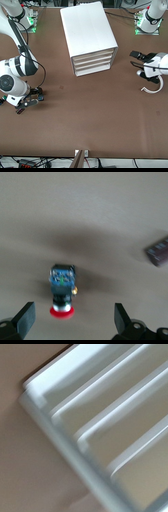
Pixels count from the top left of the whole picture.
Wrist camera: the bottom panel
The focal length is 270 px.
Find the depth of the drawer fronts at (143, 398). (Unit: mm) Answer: 352 mm
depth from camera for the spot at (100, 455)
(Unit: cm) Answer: 31.7 cm
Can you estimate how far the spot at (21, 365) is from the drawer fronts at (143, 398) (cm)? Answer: 19.0 cm
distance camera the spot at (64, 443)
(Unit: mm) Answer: 336 mm
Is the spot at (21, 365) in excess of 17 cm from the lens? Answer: yes
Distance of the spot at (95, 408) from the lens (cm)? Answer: 37.8 cm
